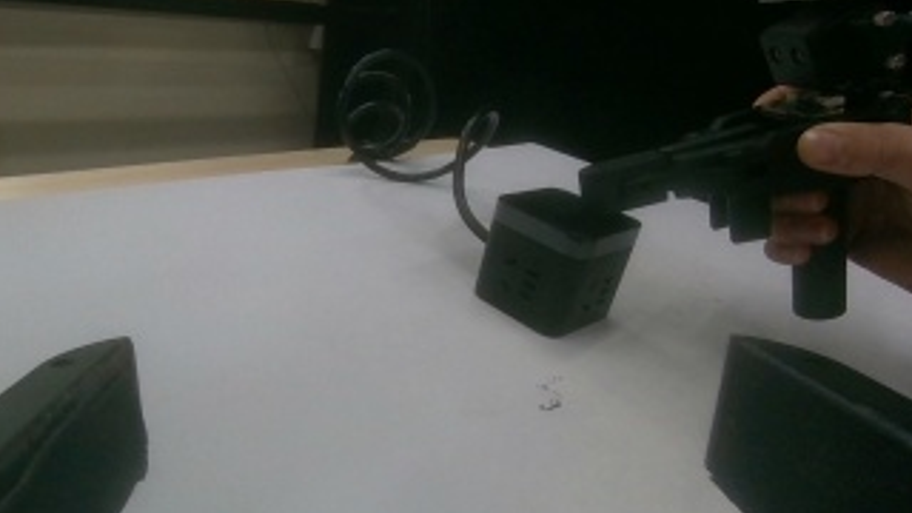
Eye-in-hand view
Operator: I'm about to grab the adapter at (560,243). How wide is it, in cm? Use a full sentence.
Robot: Side to side, the width of the adapter at (560,243) is about 7.4cm.
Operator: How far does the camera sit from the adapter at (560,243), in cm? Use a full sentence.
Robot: Seen from the camera, the adapter at (560,243) lies at a depth of 29.7cm.
